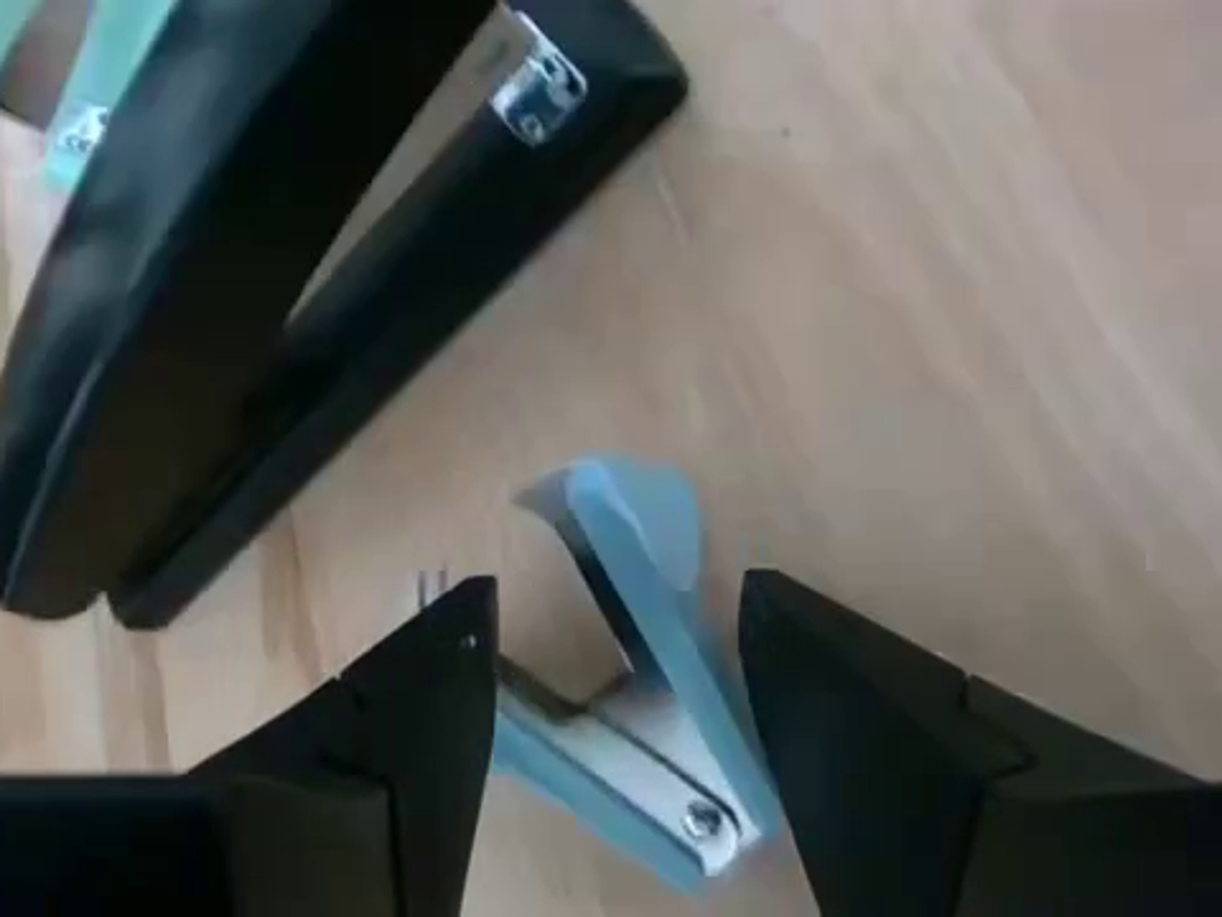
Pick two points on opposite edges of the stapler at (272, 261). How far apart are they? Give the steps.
Physical size ≈ 6.1 cm
Edges: (118, 108), (400, 387)
Size in the image = √((400 − 118)² + (387 − 108)²) = 397 px
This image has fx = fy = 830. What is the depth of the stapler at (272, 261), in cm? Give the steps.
Depth = focal length × physical size ÷ size in the image = 830 × 6.1 ÷ 397 = 12.8 cm
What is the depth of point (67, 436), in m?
0.13
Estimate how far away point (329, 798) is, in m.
0.05
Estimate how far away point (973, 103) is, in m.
0.11
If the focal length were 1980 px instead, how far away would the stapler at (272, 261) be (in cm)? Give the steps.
Depth = focal length × physical size ÷ size in the image = 1980 × 6.1 ÷ 397 = 30.4 cm
